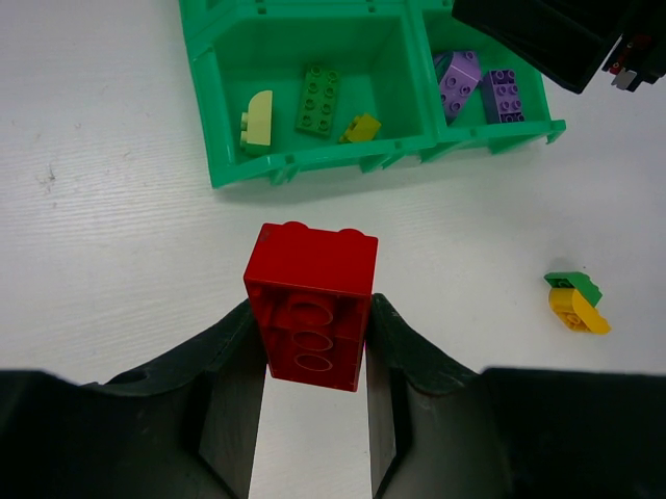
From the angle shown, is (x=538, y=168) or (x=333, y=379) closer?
(x=333, y=379)

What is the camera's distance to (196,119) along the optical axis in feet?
1.172

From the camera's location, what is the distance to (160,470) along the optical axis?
6.0 centimetres

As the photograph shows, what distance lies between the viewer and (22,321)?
12.28 inches

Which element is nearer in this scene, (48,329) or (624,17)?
(624,17)

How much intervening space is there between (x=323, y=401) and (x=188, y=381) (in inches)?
12.74

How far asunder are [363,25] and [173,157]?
19.4cm

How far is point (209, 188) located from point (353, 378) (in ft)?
0.862

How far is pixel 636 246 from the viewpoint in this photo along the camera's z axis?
48.5cm

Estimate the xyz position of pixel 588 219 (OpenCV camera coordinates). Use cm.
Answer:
(30.2, -4.2, 46.8)

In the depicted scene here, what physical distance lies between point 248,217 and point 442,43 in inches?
9.85

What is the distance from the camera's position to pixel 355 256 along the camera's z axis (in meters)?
0.104

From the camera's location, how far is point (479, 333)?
0.419 metres

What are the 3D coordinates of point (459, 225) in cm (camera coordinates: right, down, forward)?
(13.5, -3.2, 42.1)

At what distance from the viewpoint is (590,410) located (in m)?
0.032

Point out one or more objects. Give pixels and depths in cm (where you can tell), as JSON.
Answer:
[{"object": "red brick", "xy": [310, 305], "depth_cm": 11.2}, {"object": "tray", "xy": [312, 166]}]

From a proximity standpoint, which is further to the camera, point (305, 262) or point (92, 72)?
point (92, 72)

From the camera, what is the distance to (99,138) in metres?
0.335
